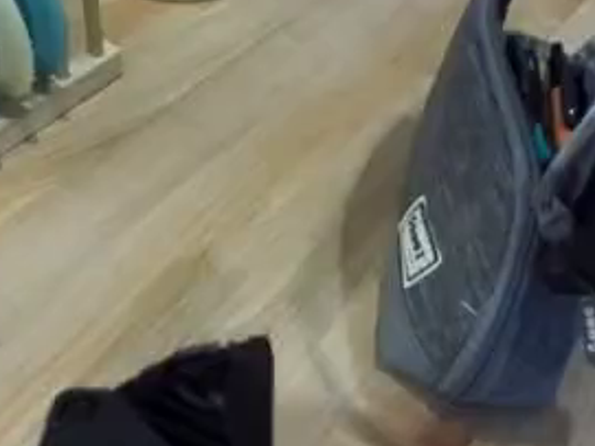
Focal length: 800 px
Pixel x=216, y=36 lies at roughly 49 cm from the camera.
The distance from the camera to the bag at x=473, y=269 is 30 cm.
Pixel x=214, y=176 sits 41 cm from the camera.
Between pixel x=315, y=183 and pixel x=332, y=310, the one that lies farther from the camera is pixel x=315, y=183.
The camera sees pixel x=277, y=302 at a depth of 36 cm.
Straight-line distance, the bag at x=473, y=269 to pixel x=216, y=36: 26 cm.
